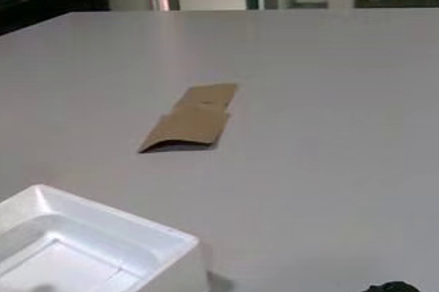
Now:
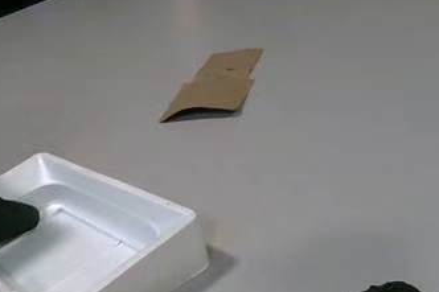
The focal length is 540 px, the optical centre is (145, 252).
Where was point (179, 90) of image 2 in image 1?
[157, 122]
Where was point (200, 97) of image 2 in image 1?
[177, 129]
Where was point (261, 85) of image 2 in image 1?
[237, 119]
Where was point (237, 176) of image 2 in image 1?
[212, 208]
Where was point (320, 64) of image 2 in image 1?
[293, 101]
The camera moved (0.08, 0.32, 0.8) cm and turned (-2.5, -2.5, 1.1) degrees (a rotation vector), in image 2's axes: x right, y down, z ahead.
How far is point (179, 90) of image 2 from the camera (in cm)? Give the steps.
Same point in image 1: (157, 122)
Lens distortion: small
With the camera's turn undone = (157, 122) rotated by (2.5, 2.5, -1.1) degrees = (178, 96)
Parallax in y = 96 - 90 = 6 px, too small to triangulate
Depth: about 48.6 cm
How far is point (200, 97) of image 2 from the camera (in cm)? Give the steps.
Same point in image 1: (177, 129)
Lens distortion: small
With the camera's turn undone = (177, 129) rotated by (2.5, 2.5, -1.1) degrees = (199, 103)
Parallax in y = 103 - 97 = 6 px, too small to triangulate
Depth: about 45.5 cm
